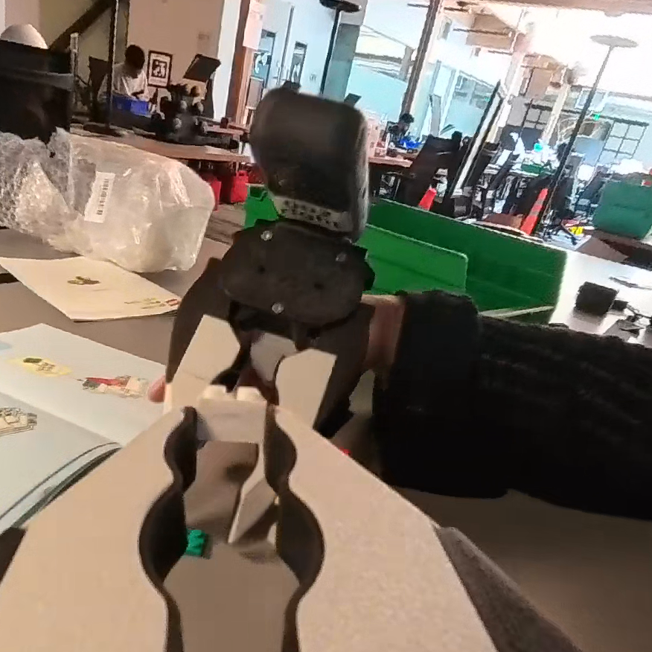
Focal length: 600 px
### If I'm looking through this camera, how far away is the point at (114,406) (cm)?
36.1

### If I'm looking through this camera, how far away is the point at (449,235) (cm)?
78.2

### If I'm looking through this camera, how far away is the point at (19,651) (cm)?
6.2

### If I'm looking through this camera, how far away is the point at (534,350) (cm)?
39.0

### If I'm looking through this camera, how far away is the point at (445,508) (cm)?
34.9

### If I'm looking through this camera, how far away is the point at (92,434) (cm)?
30.5

